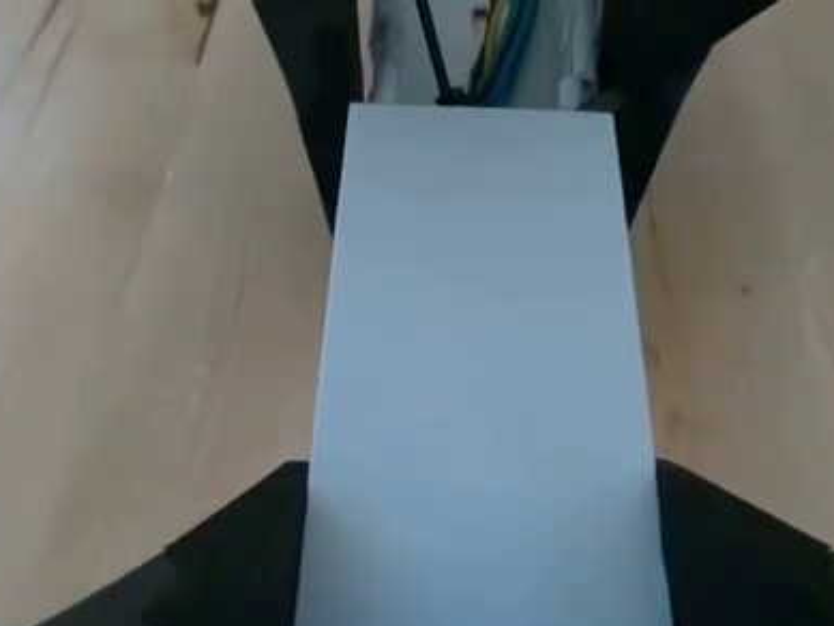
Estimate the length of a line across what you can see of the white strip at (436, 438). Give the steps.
Actual span: about 4.6 cm
Opposite edges: (316, 438), (650, 438)
Span in pixels = 650 - 316 = 334 px
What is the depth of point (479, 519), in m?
0.09
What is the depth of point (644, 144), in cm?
13.6
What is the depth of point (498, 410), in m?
0.10
